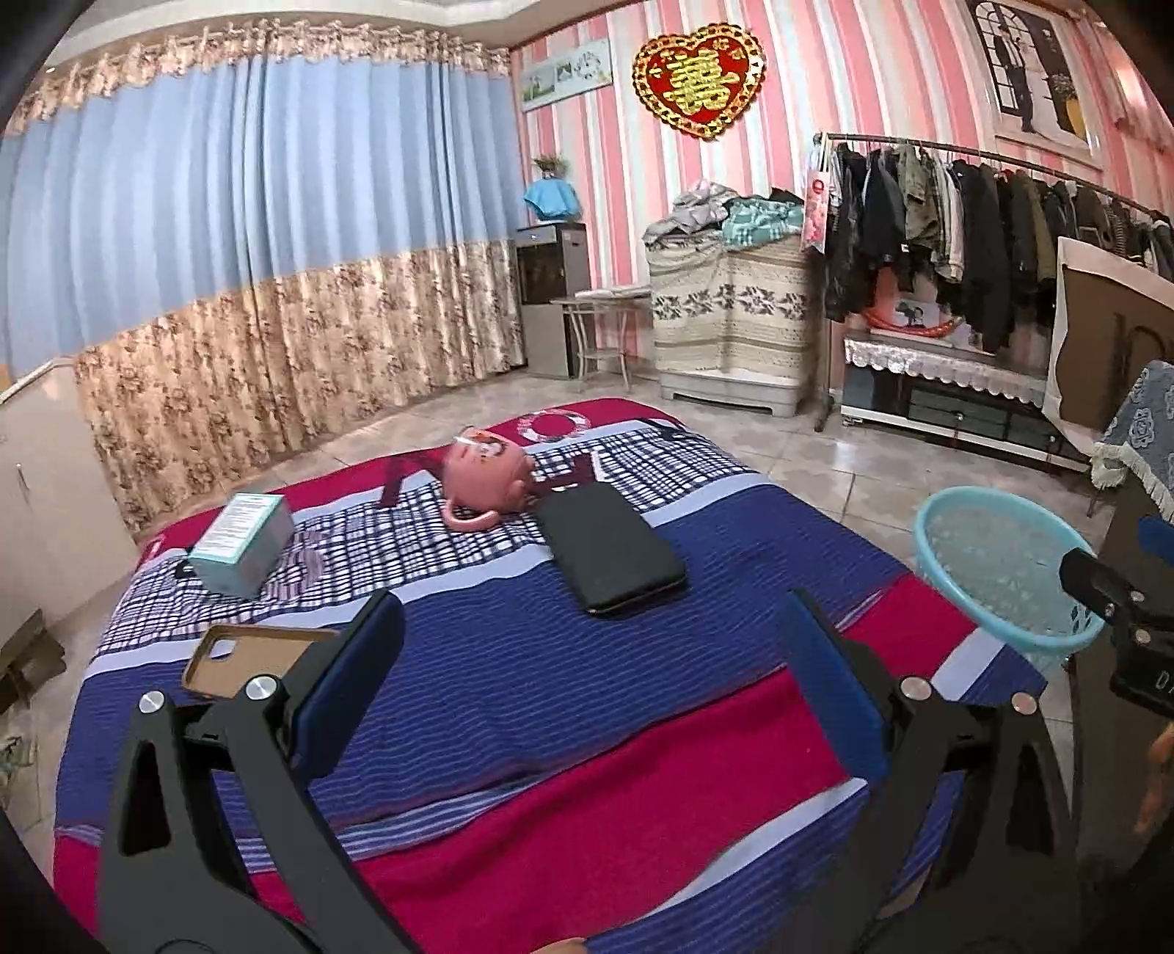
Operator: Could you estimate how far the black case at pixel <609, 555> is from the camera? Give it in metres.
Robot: 0.337 metres
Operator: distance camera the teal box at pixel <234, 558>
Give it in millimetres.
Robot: 304 millimetres
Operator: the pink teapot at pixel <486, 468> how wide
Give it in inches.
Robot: 3.3 inches
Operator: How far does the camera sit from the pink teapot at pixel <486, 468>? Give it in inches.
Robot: 15.6 inches
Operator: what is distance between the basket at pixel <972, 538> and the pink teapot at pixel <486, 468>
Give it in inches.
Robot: 21.7 inches
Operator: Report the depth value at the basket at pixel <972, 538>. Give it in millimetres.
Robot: 387 millimetres
